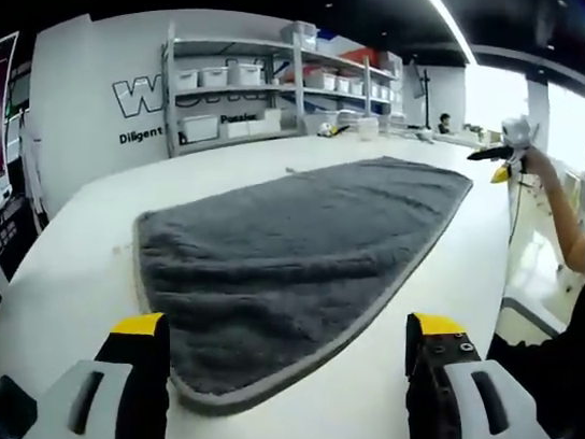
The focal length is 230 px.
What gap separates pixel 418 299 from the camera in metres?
0.160

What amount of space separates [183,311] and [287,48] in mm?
2974

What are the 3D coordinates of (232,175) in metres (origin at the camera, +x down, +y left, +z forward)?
(-0.105, 0.143, 0.529)

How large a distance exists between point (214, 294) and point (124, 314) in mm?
88

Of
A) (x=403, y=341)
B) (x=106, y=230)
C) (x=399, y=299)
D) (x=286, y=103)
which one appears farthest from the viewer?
(x=286, y=103)

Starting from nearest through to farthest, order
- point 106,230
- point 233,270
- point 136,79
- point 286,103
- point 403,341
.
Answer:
point 403,341
point 233,270
point 106,230
point 136,79
point 286,103

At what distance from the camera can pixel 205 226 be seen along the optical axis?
0.284 m

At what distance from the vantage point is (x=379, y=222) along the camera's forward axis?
280 millimetres

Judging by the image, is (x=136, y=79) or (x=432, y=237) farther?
(x=136, y=79)

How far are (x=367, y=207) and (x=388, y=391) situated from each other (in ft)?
0.860

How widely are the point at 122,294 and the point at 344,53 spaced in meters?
4.837

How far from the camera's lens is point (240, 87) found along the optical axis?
6.734ft

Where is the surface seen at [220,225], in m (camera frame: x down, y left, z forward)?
(0.008, 0.093, 0.286)

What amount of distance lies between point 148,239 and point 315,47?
127.09 inches

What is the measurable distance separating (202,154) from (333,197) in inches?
31.11

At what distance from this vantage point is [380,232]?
0.255 meters

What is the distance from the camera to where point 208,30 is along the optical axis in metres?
2.010

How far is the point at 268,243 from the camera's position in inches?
9.59

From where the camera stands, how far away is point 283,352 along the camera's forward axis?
12.4cm

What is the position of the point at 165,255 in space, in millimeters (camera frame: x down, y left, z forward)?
(39, 138, 218)

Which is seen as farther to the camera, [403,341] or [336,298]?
[336,298]

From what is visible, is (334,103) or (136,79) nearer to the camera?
(136,79)

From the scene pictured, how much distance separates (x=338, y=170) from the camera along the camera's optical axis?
0.528 m
